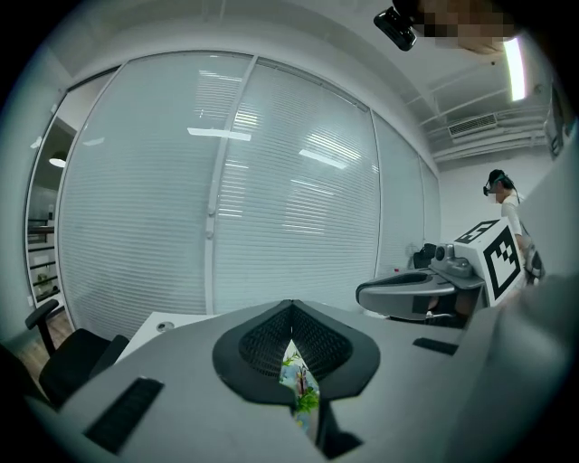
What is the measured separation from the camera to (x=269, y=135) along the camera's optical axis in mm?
637

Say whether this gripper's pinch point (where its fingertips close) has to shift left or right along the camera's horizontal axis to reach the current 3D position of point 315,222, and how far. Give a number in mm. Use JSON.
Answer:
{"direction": "right", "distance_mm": 134}

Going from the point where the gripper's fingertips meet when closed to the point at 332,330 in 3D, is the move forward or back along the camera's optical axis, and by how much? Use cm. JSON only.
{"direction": "back", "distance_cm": 4.7}

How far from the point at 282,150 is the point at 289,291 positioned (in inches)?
30.06

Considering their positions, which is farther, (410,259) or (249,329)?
(410,259)

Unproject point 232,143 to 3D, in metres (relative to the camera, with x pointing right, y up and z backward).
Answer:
(-0.279, 0.444, -0.574)

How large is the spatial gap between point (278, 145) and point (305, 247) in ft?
1.883

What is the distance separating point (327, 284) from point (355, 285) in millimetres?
262

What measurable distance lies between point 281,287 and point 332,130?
104.2 centimetres

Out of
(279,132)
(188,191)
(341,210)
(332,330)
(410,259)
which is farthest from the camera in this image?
(410,259)

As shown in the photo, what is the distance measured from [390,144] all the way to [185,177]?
1699 millimetres

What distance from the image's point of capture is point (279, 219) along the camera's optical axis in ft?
2.216

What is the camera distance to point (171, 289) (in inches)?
19.13

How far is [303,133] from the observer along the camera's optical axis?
70.6 centimetres

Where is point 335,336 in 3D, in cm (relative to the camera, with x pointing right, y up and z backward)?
(2.4, -5.5, -6.1)

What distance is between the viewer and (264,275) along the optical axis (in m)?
0.659

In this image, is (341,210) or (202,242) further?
(341,210)

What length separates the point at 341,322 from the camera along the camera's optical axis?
6.9cm

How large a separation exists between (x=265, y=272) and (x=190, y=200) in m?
0.487

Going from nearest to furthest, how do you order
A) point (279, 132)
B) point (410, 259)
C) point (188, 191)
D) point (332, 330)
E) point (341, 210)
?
point (332, 330), point (188, 191), point (279, 132), point (341, 210), point (410, 259)

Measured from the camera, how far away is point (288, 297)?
704mm

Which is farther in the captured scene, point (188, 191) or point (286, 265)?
point (286, 265)

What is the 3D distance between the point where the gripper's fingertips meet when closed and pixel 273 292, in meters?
0.629

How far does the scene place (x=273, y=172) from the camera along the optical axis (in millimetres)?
657

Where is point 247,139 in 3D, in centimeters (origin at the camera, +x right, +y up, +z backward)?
(-21.4, 47.6, -59.9)

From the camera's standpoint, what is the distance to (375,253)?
37.01 inches

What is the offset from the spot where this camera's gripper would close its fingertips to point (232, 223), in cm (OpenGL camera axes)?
(-26.7, 9.7, -48.9)
